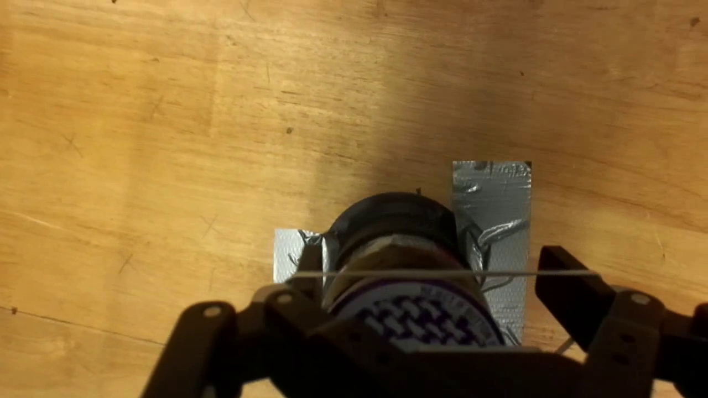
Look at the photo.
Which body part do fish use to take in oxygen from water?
Fish use their gills to take in oxygen from water.
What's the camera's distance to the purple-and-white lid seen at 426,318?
Relative to the camera, the purple-and-white lid seen at 426,318 sits at a depth of 136mm.
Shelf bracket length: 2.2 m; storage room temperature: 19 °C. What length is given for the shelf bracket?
The shelf bracket's length is given as 2.2 m.
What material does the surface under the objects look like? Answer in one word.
Wood
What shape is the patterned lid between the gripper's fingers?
The patterned lid is round.
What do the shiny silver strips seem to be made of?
Silver duct tape
